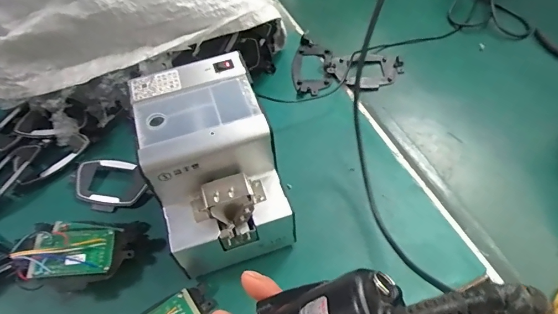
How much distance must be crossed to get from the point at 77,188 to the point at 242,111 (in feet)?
0.880

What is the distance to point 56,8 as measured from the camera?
0.477 m

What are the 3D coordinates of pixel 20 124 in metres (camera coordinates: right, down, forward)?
(-0.376, -0.048, 0.577)

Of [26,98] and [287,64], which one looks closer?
[26,98]

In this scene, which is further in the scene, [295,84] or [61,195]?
[295,84]

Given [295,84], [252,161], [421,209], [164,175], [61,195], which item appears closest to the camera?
[164,175]

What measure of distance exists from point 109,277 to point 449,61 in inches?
22.47

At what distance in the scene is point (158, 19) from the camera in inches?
19.47

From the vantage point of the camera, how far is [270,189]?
0.407 m

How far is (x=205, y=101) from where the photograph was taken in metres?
0.396

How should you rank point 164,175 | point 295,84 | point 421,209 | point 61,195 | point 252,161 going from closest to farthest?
point 164,175
point 252,161
point 421,209
point 61,195
point 295,84

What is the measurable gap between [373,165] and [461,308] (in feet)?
1.077

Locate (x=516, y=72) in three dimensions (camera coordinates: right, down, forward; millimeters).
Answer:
(370, -132, 618)

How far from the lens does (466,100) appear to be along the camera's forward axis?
590 mm

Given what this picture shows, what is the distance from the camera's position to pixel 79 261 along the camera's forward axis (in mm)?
427

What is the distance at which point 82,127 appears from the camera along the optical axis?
1.834ft

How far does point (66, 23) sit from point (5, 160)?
214mm

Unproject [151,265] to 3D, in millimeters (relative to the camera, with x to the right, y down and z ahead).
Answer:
(-148, 126, 463)

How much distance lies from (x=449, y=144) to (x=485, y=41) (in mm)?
240

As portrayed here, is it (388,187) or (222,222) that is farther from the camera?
(388,187)

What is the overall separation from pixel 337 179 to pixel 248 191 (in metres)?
0.166

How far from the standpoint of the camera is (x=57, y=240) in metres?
0.436

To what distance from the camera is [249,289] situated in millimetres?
226
